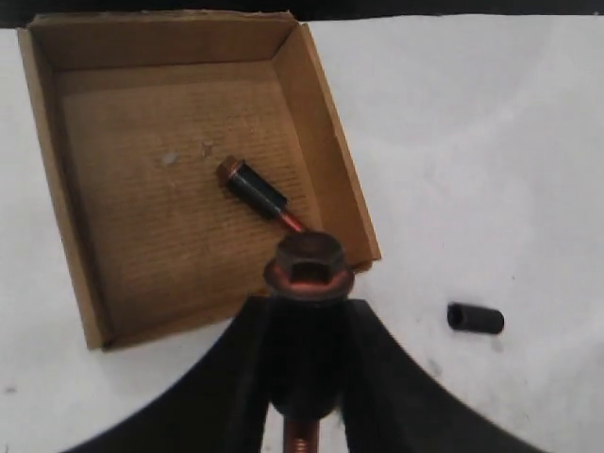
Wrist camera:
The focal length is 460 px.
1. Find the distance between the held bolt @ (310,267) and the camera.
Roughly 10.1cm
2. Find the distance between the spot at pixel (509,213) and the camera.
Roughly 36.9cm
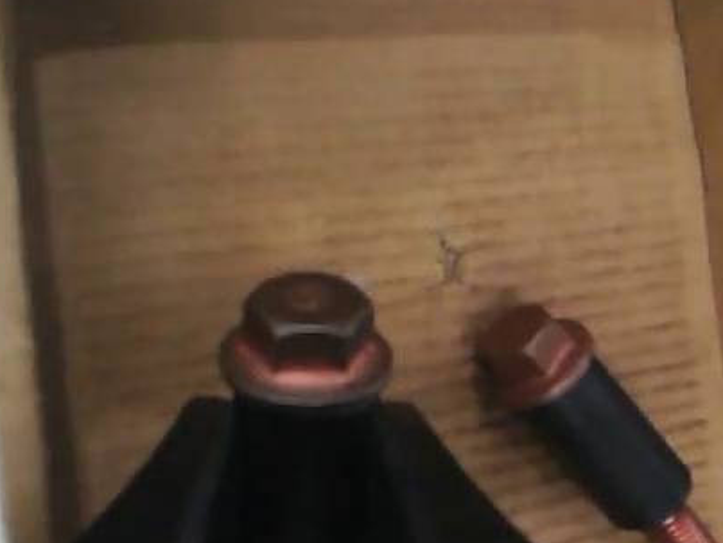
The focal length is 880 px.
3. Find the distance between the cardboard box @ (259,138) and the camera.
Roughly 14.7cm
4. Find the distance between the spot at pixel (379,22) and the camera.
Roughly 15.7cm
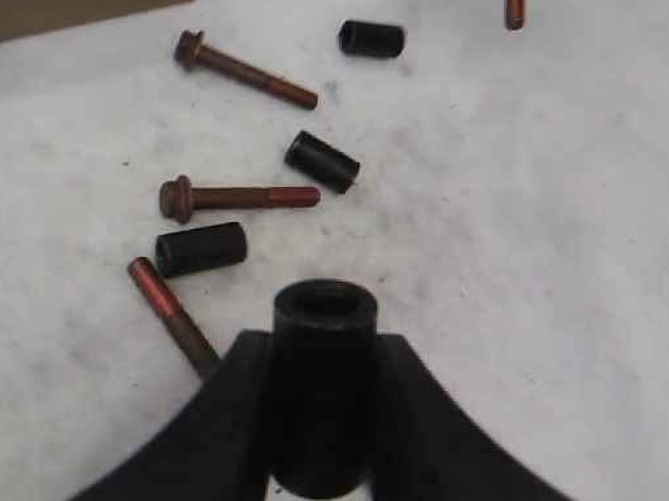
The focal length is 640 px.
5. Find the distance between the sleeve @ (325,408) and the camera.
Roughly 10.7cm
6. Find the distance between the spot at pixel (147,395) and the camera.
Roughly 23.9cm
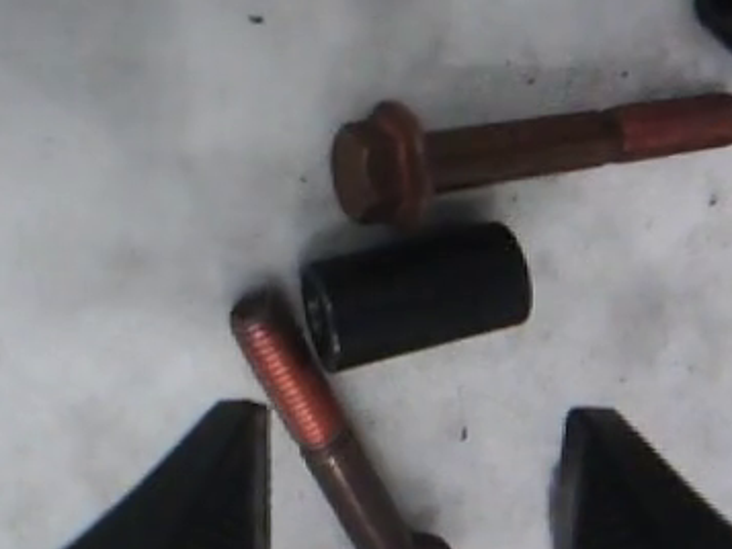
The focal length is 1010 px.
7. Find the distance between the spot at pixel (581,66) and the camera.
Roughly 16.2cm
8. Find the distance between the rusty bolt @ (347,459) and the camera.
Roughly 17.4cm
